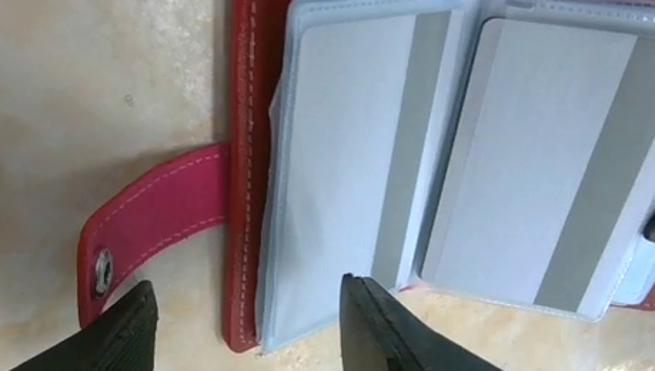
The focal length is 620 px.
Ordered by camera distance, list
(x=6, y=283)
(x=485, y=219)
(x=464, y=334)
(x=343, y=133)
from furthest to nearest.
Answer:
1. (x=464, y=334)
2. (x=485, y=219)
3. (x=343, y=133)
4. (x=6, y=283)

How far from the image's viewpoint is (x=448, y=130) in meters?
0.17

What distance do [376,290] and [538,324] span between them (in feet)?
0.53

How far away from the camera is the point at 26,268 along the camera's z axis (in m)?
0.13

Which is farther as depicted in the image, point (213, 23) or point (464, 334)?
point (464, 334)

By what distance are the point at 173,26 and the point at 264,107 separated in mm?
27

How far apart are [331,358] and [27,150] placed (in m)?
0.12

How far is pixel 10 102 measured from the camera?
0.12 meters

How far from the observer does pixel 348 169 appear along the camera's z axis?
0.16 meters

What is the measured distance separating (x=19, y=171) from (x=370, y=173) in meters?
0.09

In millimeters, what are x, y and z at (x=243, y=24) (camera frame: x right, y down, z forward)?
(-19, -35, 135)

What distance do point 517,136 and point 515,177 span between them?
1.3 centimetres

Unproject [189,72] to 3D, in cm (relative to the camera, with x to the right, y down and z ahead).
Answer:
(-3.1, -2.5, 13.6)

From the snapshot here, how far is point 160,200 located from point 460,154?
0.272ft

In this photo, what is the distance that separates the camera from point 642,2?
15.3 cm

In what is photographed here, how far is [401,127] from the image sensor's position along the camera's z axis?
16.3 centimetres

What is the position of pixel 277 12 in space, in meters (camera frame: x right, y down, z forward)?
(-0.011, -0.038, 0.136)

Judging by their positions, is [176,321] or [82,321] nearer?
[82,321]

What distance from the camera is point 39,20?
0.11 meters

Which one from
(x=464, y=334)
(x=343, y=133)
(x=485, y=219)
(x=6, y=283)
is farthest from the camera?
(x=464, y=334)

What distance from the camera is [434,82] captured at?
162 millimetres

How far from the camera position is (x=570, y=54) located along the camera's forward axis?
158 millimetres
